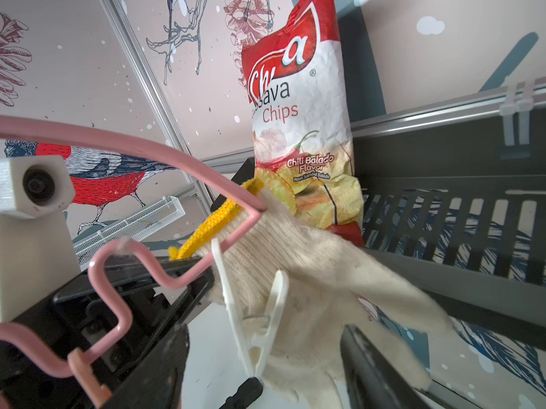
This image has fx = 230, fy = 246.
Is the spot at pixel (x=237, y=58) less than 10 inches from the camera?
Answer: no
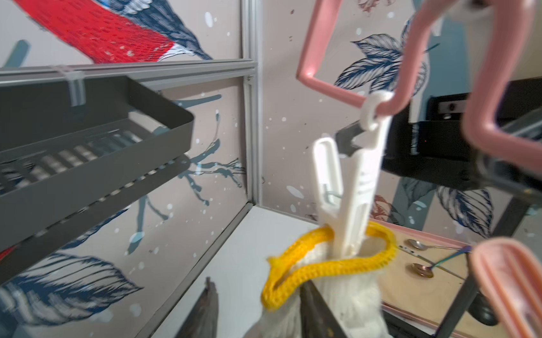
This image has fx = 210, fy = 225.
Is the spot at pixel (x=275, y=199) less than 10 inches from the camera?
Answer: no
